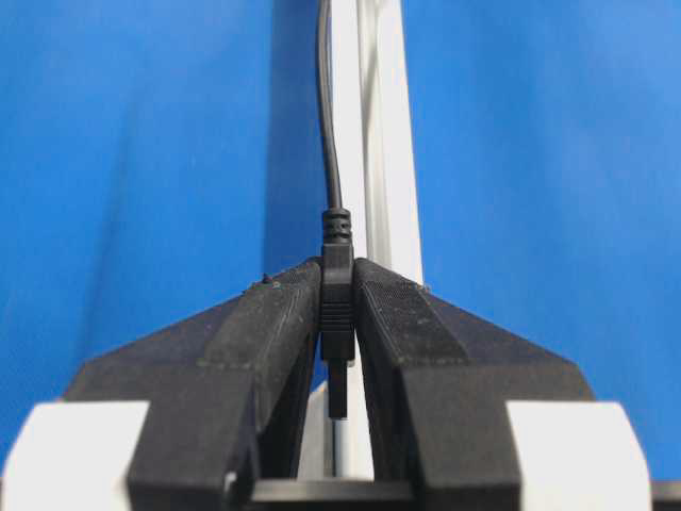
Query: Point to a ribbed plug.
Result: (337, 309)
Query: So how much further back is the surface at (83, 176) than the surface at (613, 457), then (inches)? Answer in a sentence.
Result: The surface at (83, 176) is more remote from the camera than the surface at (613, 457) by 7.7 inches.
